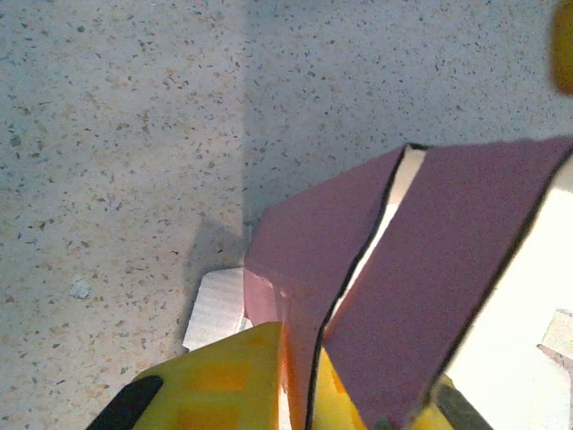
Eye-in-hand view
Q: How much distance separates the camera from the surface at (x=474, y=371)? Tell me briefly.
A: The z-distance from the camera to the surface at (x=474, y=371) is 21.8 centimeters.
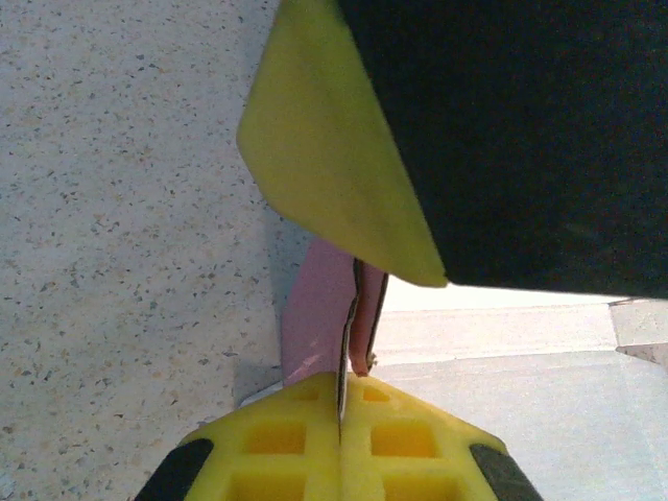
Q: How much distance separates the camera from the surface at (x=34, y=282)? Tell me briefly.
A: The z-distance from the camera to the surface at (x=34, y=282) is 17.9 centimeters.
